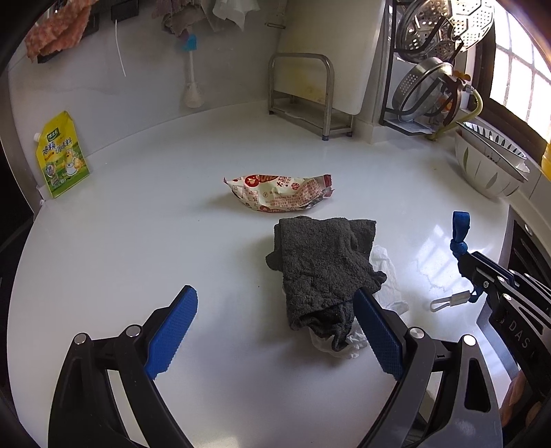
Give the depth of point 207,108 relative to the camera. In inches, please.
16.5in

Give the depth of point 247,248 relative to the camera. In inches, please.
7.7in

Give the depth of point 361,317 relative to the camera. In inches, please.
3.8in

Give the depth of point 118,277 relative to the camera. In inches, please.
6.6in

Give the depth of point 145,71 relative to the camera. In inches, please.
11.2in

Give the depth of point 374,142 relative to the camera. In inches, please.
14.8in

